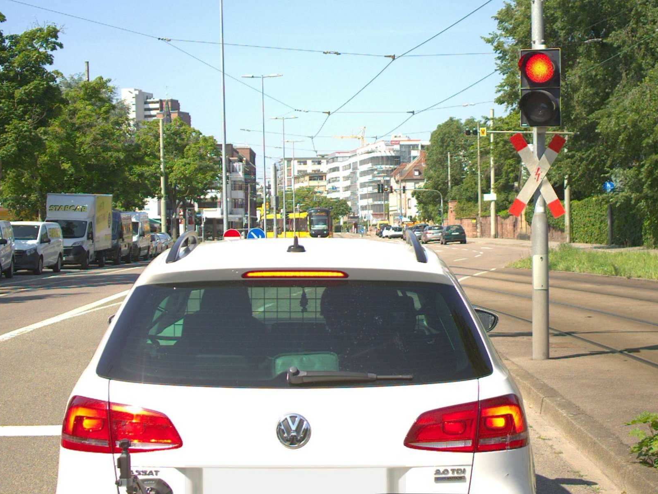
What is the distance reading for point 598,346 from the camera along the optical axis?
50.7 feet

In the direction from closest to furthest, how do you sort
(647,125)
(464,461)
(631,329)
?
(464,461), (631,329), (647,125)

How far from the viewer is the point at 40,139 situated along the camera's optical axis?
180 ft

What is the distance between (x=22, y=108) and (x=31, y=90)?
78cm

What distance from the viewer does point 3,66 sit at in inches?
2195

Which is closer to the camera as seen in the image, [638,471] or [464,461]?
[464,461]

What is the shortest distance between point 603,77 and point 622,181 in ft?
36.4

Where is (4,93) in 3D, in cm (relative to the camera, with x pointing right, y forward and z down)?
(-1260, 5478, -591)

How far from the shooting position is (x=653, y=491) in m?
7.44

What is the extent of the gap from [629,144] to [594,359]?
40465 mm

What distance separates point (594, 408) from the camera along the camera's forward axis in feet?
33.5

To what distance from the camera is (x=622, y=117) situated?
186 feet

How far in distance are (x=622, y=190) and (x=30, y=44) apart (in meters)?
29.4

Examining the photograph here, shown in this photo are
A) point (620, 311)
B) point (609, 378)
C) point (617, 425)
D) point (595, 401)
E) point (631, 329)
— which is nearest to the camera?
point (617, 425)

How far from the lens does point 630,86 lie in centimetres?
5558

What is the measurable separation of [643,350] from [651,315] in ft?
17.8

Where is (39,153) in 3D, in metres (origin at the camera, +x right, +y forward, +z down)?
(-11.40, 55.45, -3.65)

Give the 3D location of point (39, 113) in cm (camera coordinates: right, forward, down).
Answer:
(-1138, 5544, -522)

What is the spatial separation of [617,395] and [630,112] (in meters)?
42.7

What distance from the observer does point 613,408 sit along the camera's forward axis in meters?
10.2

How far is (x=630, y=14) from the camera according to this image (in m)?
61.3

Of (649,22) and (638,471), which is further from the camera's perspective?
(649,22)
